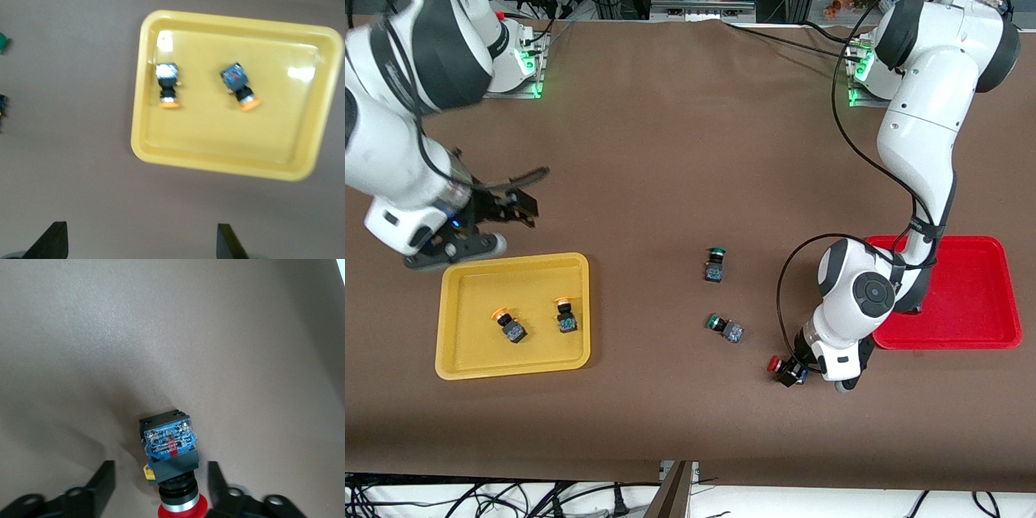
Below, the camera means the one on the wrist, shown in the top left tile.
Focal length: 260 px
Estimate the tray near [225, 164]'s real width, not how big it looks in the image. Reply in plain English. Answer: Roughly 33.7 centimetres.
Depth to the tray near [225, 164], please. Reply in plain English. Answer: It's about 47.4 centimetres away.
